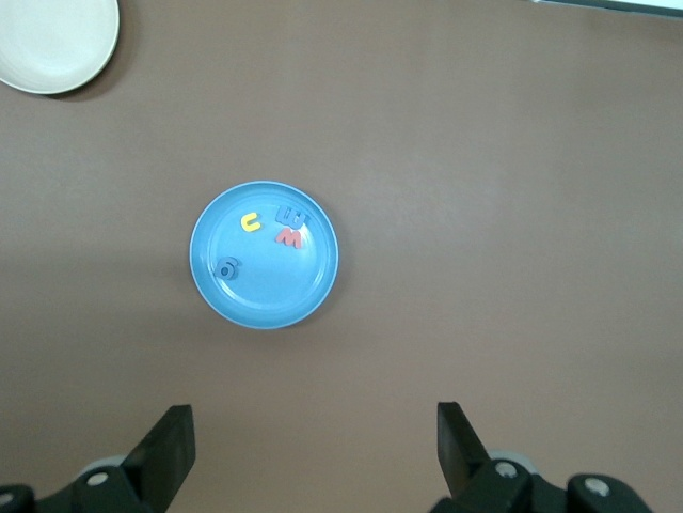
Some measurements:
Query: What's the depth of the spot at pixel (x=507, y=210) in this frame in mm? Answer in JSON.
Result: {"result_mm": 578}
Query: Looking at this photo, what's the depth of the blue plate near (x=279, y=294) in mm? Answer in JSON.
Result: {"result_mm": 573}
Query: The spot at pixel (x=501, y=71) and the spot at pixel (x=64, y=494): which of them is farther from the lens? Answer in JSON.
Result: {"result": "spot at pixel (x=501, y=71)"}
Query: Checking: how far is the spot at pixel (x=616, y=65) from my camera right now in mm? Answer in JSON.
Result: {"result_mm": 568}
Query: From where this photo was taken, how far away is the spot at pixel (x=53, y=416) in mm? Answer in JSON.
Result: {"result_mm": 584}
